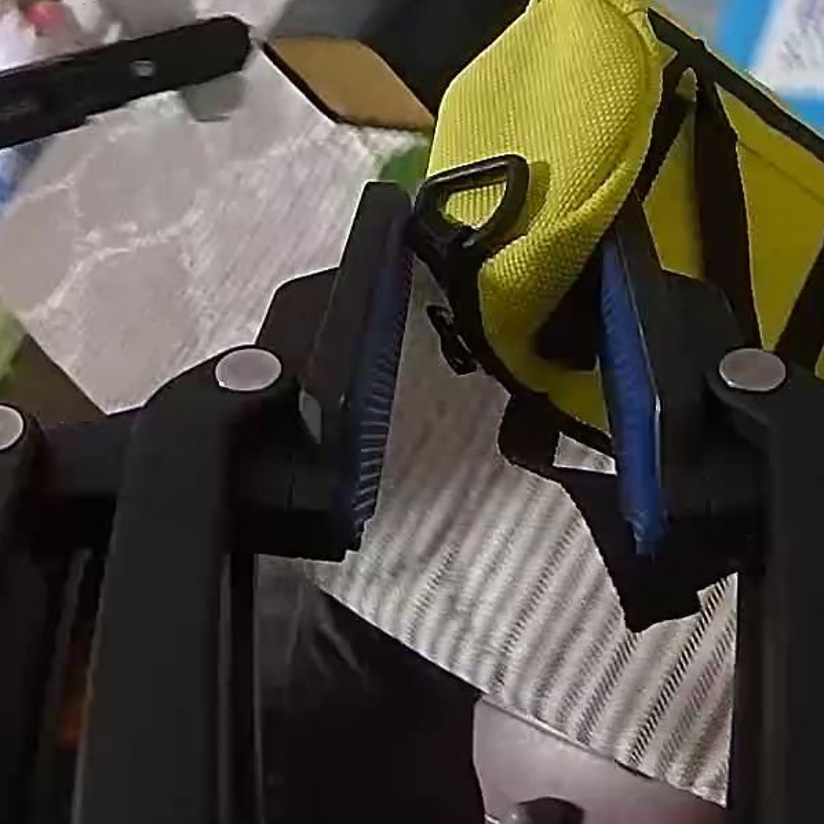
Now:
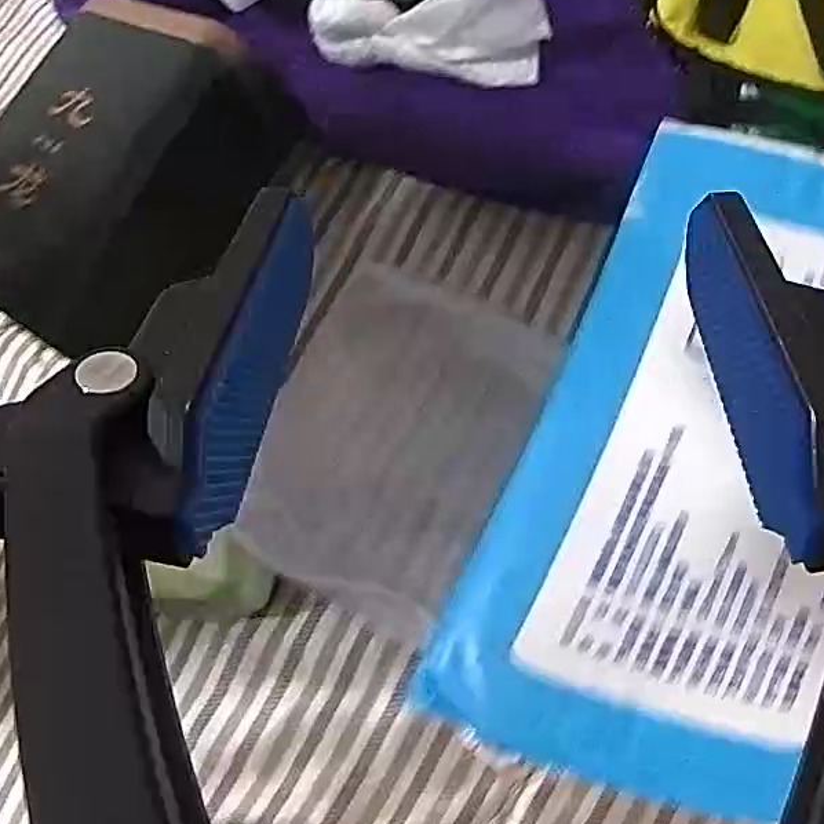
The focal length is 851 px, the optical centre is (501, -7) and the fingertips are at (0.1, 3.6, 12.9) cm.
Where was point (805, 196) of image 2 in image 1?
out of view
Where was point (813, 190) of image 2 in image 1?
out of view
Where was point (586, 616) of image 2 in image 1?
[797, 43]
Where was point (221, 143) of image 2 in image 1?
out of view
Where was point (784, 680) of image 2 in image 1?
out of view
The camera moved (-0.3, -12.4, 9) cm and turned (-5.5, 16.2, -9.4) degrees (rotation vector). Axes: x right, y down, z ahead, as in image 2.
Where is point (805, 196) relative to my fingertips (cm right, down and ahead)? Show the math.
Same point in image 1: out of view, so can't triangulate
Estimated depth ≈ 19.1 cm
Right of the camera ≈ 7.3 cm
Down from the camera ≈ 4.9 cm
From the fingertips = (right, down, depth) - fingertips = (7.3, 4.9, 19.1) - (0.1, 3.6, 12.9) = (7.2, 1.3, 6.2) cm
Between the fingers? no
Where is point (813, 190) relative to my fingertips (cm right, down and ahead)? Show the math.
Same point in image 1: out of view, so can't triangulate
Estimated depth ≈ 19.1 cm
Right of the camera ≈ 7.5 cm
Down from the camera ≈ 4.7 cm
From the fingertips = (right, down, depth) - fingertips = (7.5, 4.7, 19.1) - (0.1, 3.6, 12.9) = (7.4, 1.1, 6.2) cm
Between the fingers? no
